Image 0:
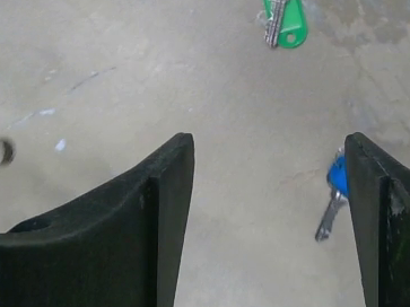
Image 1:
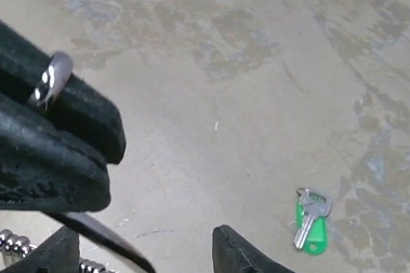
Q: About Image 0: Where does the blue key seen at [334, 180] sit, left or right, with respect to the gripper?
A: Looks like right.
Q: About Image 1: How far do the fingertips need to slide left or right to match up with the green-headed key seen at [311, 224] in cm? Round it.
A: Estimate: 13 cm to the right.
